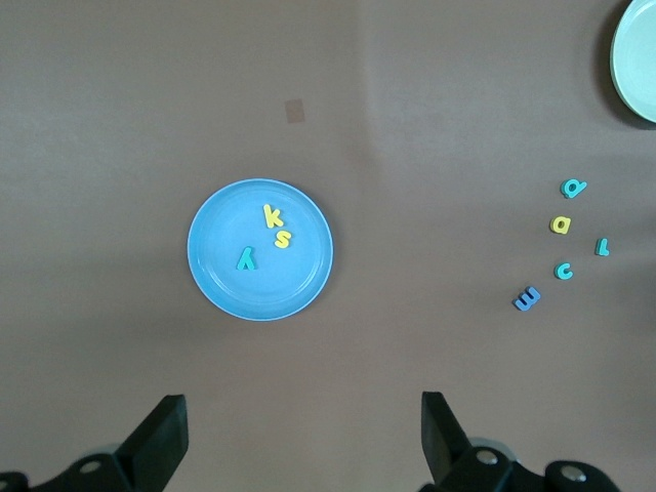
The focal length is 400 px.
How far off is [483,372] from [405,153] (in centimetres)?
36.2

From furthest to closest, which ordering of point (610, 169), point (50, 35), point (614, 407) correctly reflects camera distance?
point (614, 407)
point (610, 169)
point (50, 35)

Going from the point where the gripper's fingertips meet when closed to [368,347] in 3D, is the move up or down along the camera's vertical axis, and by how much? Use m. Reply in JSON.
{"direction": "down", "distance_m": 0.086}

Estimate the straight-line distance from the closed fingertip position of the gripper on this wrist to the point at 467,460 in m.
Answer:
0.08

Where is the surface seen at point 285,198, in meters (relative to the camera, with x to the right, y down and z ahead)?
(-0.063, -0.072, 0.549)

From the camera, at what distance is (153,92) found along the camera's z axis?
52.1 cm

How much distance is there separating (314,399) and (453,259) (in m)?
0.30

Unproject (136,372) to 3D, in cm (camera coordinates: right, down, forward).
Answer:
(-29.0, 18.2, 58.9)

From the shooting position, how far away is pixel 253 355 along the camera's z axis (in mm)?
595

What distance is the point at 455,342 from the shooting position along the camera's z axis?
61.2cm

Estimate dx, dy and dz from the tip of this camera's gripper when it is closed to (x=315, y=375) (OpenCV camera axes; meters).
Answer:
(-0.014, 0.129, 0.443)

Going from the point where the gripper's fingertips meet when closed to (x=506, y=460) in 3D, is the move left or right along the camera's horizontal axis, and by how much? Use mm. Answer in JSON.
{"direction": "right", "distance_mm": 56}

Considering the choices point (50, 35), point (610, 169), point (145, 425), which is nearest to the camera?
point (145, 425)

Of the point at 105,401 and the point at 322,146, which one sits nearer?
the point at 322,146

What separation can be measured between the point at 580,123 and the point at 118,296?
70.8 cm

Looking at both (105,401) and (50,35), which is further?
(105,401)

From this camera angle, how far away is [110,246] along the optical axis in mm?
554

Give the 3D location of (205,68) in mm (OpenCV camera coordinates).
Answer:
(-166, -240, 520)

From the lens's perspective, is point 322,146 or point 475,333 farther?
point 475,333

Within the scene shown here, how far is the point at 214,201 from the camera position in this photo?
534 millimetres

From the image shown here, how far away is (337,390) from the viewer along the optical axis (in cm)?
61.4

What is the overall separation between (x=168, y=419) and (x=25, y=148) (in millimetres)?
561

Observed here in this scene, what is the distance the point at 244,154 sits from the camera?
543 millimetres

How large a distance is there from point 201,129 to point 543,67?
0.48 m

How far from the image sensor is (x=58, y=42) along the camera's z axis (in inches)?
19.85

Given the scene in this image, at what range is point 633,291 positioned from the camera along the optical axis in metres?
0.61

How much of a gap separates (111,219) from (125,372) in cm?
22.8
